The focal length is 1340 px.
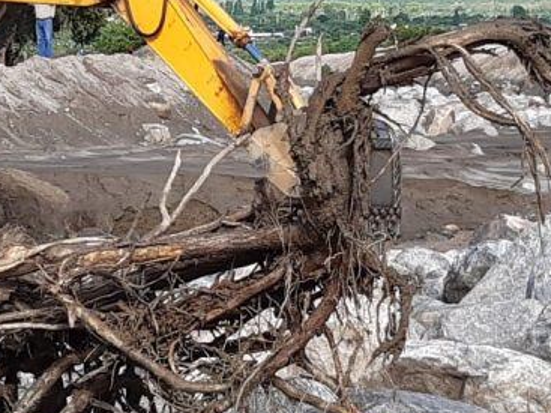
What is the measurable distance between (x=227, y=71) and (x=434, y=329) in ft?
7.55

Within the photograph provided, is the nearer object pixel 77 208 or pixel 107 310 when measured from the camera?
pixel 107 310

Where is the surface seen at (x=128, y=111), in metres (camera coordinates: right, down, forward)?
(-3.04, -1.95, 27.44)

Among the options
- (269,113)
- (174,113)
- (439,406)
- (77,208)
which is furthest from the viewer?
(174,113)

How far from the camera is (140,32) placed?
1052cm

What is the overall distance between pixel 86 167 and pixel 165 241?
15436 millimetres

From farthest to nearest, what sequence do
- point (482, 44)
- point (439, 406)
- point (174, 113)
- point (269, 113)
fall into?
1. point (174, 113)
2. point (269, 113)
3. point (439, 406)
4. point (482, 44)

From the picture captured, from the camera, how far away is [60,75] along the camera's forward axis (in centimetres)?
2747

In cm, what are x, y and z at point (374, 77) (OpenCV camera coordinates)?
(32, -42, 439)

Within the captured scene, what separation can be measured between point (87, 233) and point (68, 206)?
1187 cm

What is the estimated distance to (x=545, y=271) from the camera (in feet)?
31.8

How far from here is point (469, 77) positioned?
4690mm

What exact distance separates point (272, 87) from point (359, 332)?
6.32ft

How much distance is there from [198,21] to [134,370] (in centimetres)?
555

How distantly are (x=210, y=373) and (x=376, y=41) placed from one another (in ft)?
4.55

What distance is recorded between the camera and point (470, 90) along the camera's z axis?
4521 mm

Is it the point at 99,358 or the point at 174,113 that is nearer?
the point at 99,358

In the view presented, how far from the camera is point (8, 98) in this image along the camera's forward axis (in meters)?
25.2

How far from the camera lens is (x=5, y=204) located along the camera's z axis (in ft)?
54.8

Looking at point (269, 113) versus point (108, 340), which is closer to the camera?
point (108, 340)

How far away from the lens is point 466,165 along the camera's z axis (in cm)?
2332

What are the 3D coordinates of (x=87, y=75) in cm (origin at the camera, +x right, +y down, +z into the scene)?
(-398, -278, 2817)

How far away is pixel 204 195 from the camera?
17.8m
